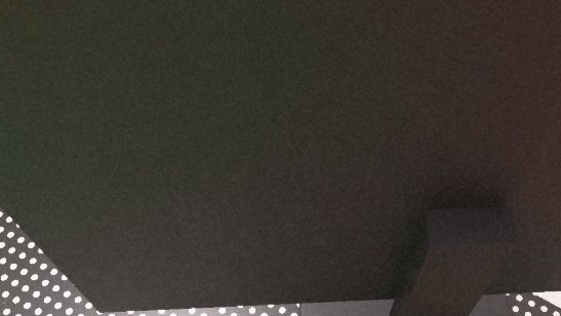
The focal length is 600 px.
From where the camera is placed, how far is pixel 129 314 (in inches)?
24.74

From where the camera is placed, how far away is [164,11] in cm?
23.4

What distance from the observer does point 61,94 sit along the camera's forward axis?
27.5cm

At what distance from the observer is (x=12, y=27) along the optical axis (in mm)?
242

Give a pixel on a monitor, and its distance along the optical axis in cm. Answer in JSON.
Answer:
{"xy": [373, 146], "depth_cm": 30.8}

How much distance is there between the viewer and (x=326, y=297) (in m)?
0.492

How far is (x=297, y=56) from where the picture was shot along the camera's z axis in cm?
25.3
